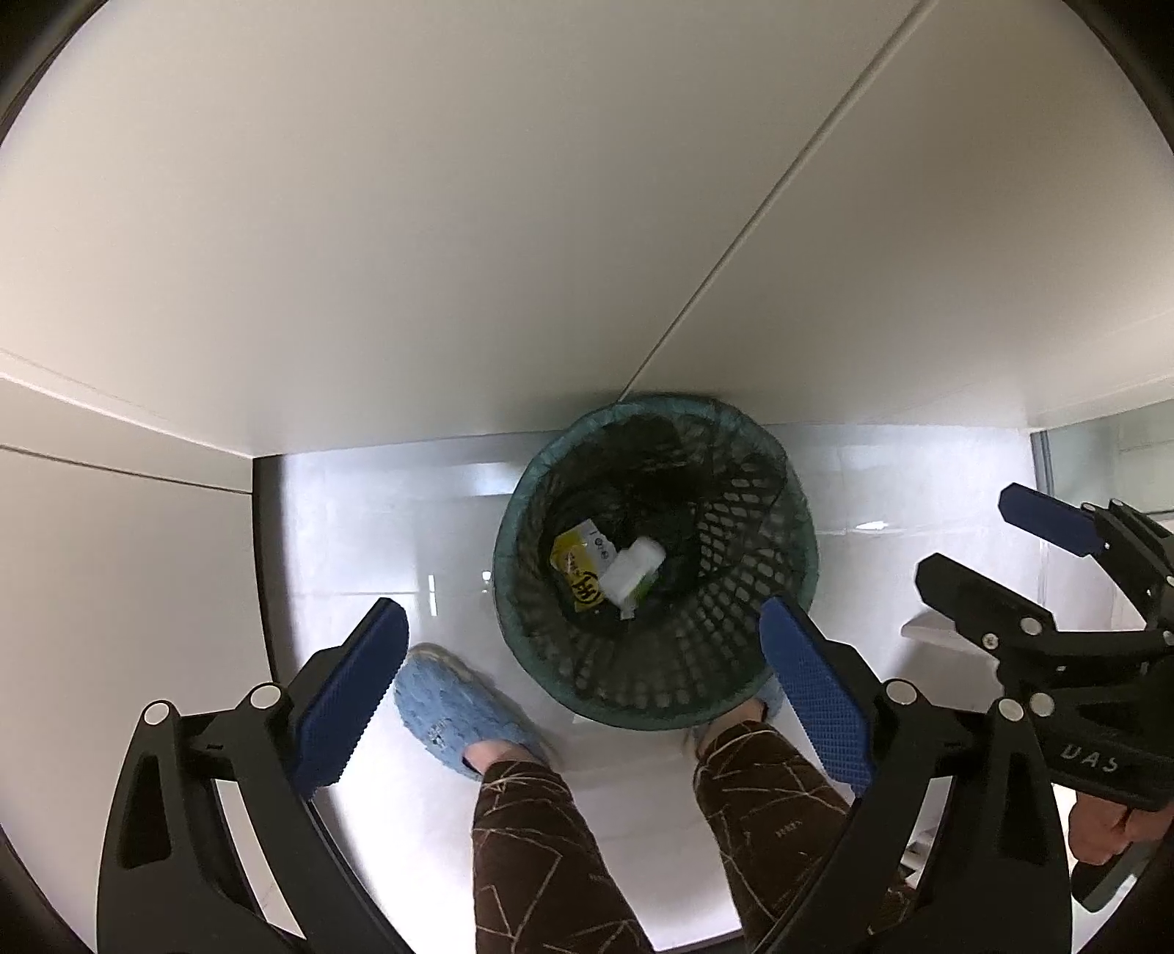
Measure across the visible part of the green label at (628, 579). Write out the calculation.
Physical span ≈ 8.7 cm
Edges: (615, 602), (652, 539)
Span in the image = √((652 − 615)² + (602 − 539)²) = 73 px
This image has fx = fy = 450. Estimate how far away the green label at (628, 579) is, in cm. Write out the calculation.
Depth = focal length × physical span / span in the image = 450 × 8.7 / 73 = 53.6 cm
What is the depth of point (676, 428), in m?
0.382
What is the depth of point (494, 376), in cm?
30.7
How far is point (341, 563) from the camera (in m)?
0.544
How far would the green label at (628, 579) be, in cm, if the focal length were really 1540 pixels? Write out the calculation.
Depth = focal length × physical span / span in the image = 1540 × 8.7 / 73 = 183.5 cm
